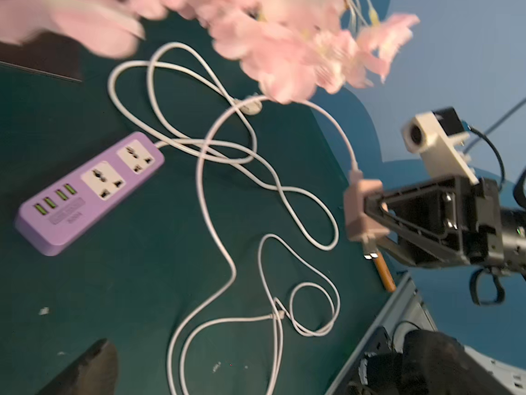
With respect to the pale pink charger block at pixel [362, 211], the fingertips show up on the left side of the frame.
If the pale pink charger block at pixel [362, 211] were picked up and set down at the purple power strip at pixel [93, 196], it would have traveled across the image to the left.
